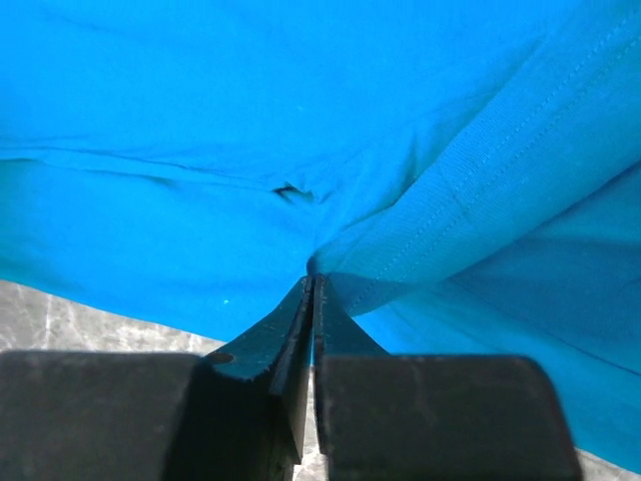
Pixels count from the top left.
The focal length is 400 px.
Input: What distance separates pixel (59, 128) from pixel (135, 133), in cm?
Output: 6.5 centimetres.
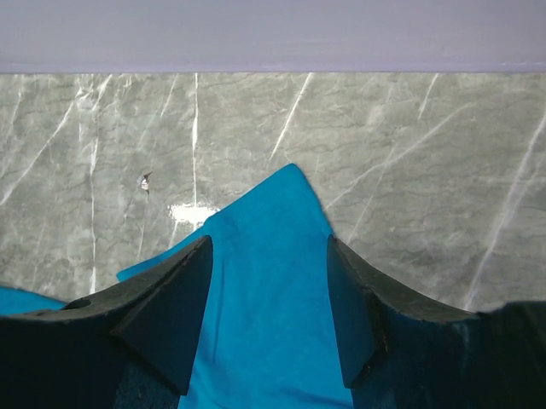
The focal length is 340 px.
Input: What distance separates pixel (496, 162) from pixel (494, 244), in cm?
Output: 4.9 centimetres.
